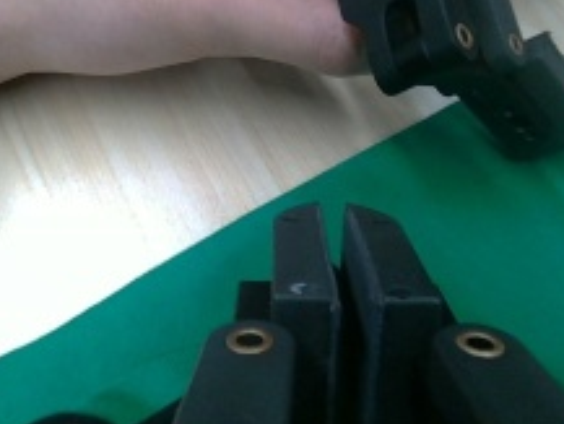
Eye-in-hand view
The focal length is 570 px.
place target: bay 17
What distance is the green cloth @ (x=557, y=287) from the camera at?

14.2 centimetres

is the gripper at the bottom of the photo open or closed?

it's closed or very nearly so, with just a narrow gap between the fingers.

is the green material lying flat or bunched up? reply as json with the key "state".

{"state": "flat"}

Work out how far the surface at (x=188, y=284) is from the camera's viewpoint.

13.4 centimetres

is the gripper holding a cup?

no, there's no cup in the gripper.

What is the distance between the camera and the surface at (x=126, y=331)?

12.5 centimetres

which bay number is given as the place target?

the place target is bay 17.

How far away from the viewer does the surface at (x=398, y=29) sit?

12.0 centimetres

